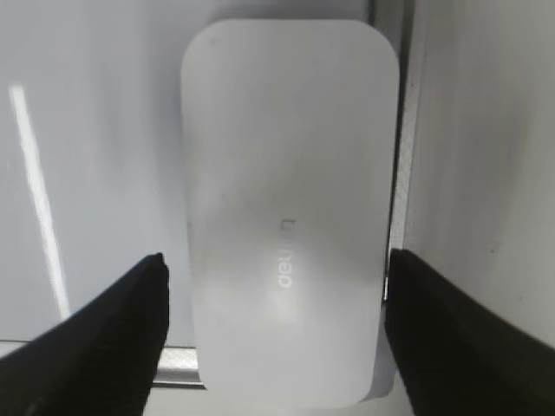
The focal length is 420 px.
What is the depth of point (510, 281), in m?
0.18
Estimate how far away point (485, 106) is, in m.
0.15
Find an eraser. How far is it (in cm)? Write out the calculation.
Location: (290, 209)
Opposite edges: (187, 204), (389, 204)
Apparent span = 389 - 187 = 202 px
Physical span ≈ 6.1 cm
Distance from the camera = focal length * physical span / apparent span = 420 * 6.1 / 202 = 12.7 cm
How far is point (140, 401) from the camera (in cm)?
10.1
